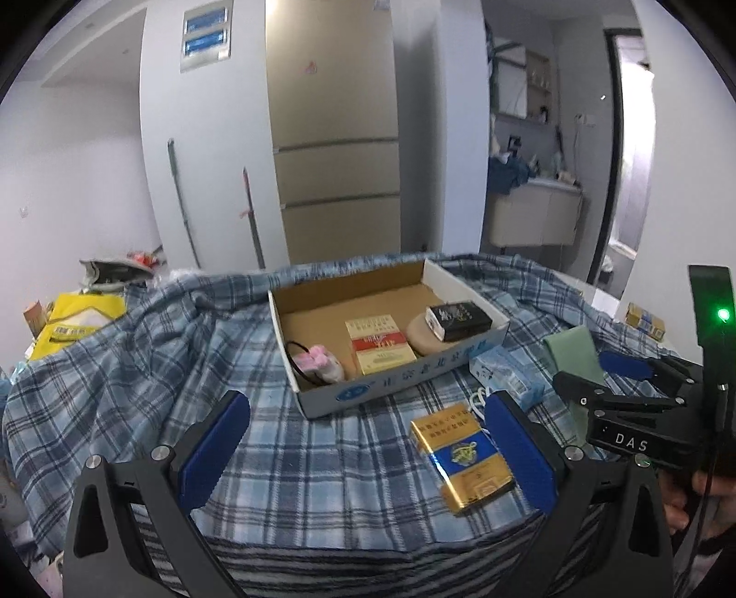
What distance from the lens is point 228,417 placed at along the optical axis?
0.281 feet

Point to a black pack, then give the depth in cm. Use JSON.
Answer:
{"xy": [457, 317], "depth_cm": 29.8}

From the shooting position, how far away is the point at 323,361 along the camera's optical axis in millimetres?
260

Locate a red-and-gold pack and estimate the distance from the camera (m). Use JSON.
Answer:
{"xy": [379, 347], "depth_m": 0.286}

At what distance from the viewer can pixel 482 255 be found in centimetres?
44.2

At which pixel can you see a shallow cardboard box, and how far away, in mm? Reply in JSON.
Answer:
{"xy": [322, 395], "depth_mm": 225}

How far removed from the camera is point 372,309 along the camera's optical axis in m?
0.386

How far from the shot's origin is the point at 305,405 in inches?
8.86

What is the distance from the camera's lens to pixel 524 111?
1356 millimetres

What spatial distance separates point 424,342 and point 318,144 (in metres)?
1.009

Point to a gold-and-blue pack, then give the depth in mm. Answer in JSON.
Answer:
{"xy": [462, 460], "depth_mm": 183}

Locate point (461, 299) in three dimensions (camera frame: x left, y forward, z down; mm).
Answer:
(-126, 367, -15)

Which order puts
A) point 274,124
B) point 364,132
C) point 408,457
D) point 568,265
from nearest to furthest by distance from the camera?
point 408,457 → point 274,124 → point 364,132 → point 568,265

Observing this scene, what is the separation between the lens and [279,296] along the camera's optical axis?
1.181 ft

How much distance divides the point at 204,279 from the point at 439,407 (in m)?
0.362

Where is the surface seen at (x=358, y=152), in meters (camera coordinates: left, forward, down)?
(0.039, 1.031, -0.647)

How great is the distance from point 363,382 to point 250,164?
1.590 metres

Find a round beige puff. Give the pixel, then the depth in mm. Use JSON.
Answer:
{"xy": [421, 338], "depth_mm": 307}

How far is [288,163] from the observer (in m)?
1.003

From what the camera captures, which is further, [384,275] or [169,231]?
[169,231]

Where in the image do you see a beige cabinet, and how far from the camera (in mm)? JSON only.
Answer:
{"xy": [336, 138], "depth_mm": 981}

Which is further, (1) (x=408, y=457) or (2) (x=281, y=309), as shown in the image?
(2) (x=281, y=309)

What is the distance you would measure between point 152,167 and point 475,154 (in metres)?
1.868
